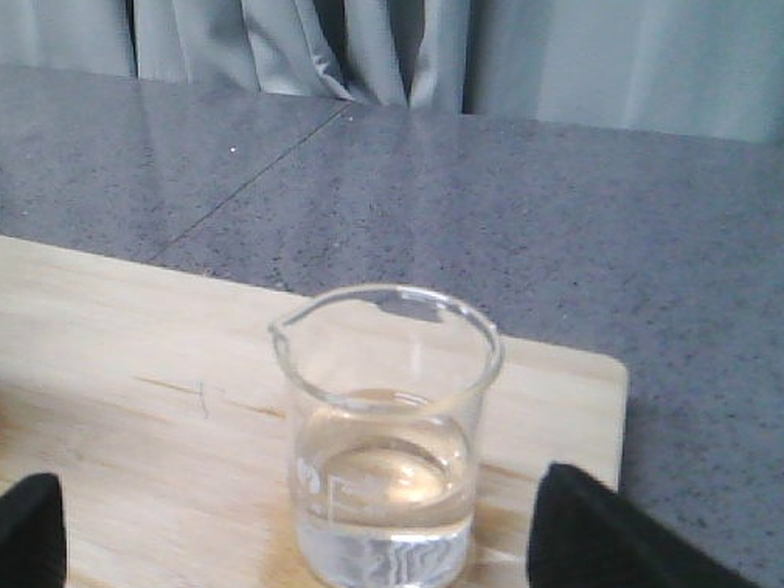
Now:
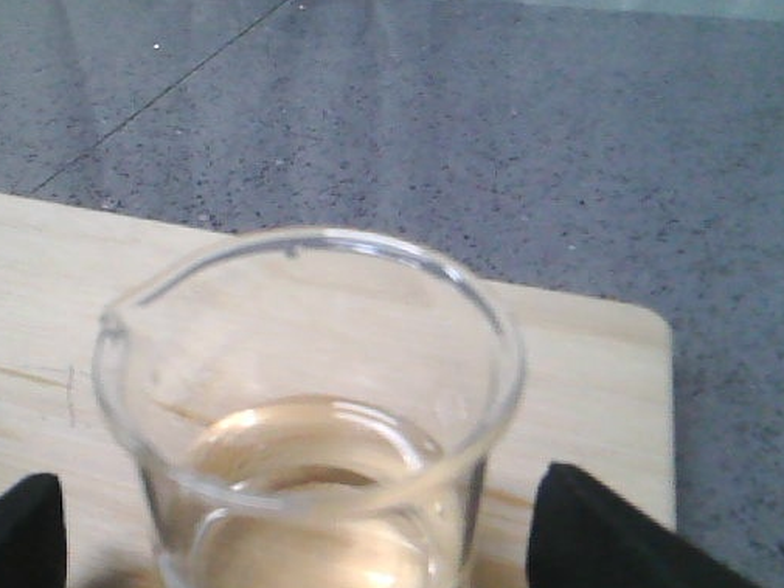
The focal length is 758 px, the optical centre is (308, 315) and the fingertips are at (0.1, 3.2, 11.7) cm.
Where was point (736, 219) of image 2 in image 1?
[696, 299]
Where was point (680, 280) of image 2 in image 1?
[647, 342]
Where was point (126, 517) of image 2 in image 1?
[250, 473]
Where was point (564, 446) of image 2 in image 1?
[544, 442]
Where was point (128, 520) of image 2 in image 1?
[251, 474]
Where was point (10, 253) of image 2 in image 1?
[146, 305]
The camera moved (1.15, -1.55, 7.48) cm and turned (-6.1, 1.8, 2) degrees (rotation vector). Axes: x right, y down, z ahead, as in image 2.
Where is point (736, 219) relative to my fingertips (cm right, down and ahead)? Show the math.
In image 1: (696, 299)
Lens distortion: small
Corrected for the turn = (696, 299) rotated by (6.1, -1.8, -2) degrees = (667, 206)
Shift in x = 667 - 736 = -69 px
Pixels from centre = 667 - 308 = 359 px
Depth = (focal length * move right - pixels from centre * move ahead) / shift = (758 * 1.15 - 359 * 7.48) / (-69) = (871.7 - 2685.32) / (-69) = -1813.62 / (-69) = 26.3 cm
Right of the camera: about 14.6 cm
Down from the camera: about -3.3 cm
Offset = (right, down, depth) - fingertips = (14.6, -3.3, 26.3) - (0.1, 3.2, 11.7) = (14.5, -6.5, 14.6) cm
Between the fingers? no
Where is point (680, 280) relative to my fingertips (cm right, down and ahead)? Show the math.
In image 1: (647, 342)
Lens distortion: small
Corrected for the turn = (647, 342) rotated by (6.1, -1.8, -2) degrees = (619, 250)
Shift in x = 619 - 680 = -61 px
Pixels from centre = 619 - 308 = 311 px
Depth = (focal length * move right - pixels from centre * move ahead) / shift = (758 * 1.15 - 311 * 7.48) / (-61) = (871.7 - 2326.28) / (-61) = -1454.58 / (-61) = 23.8 cm
Right of the camera = (x - centre x) * depth / focal length = (680 - 308) * 23.8 / 758 = 11.7 cm
Down from the camera = (y - centre y) * depth / focal length = (280 - 315) * 23.8 / 758 = -1.1 cm
Offset = (right, down, depth) - fingertips = (11.7, -1.1, 23.8) - (0.1, 3.2, 11.7) = (11.6, -4.3, 12.1) cm
Between the fingers? no
